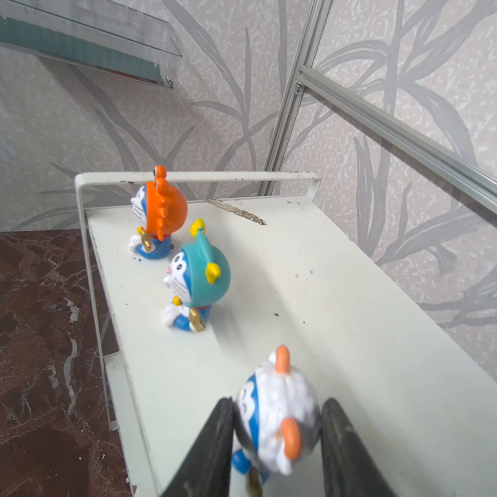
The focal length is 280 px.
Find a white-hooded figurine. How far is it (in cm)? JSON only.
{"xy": [277, 406], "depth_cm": 8.3}
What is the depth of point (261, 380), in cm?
9.0
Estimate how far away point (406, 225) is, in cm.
49.9
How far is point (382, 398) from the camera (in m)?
0.148
